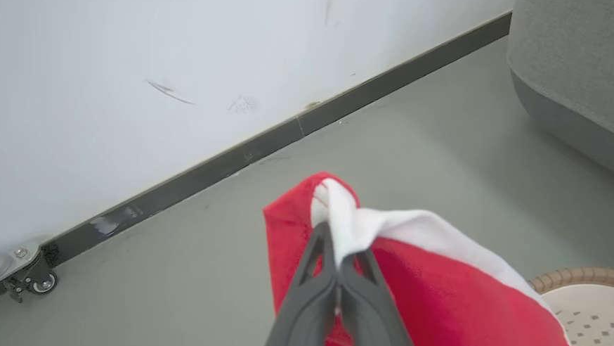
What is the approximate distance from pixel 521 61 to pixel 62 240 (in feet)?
2.382

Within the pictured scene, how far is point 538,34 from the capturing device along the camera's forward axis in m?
0.371

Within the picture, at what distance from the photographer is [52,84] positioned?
1.494 ft

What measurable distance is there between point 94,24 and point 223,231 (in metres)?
0.313

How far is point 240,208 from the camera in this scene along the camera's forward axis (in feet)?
1.865

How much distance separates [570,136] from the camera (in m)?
0.395

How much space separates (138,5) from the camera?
444 millimetres

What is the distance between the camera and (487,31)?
0.670 m

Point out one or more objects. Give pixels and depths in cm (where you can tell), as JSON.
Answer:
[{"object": "red cloth", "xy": [456, 335]}, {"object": "small caster wheel", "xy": [35, 286], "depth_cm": 53.2}]

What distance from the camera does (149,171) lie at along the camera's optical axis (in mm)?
572

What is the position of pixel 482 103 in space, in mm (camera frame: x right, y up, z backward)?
(313, 126, -588)

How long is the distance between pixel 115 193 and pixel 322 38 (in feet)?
1.352

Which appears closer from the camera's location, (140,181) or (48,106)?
(48,106)

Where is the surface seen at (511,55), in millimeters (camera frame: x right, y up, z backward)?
(269, 157, -434)

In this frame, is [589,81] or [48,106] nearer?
[589,81]

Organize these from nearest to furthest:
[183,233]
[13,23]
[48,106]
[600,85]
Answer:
[600,85] → [13,23] → [48,106] → [183,233]

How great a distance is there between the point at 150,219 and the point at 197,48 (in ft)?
0.978

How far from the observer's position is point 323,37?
55.6 cm
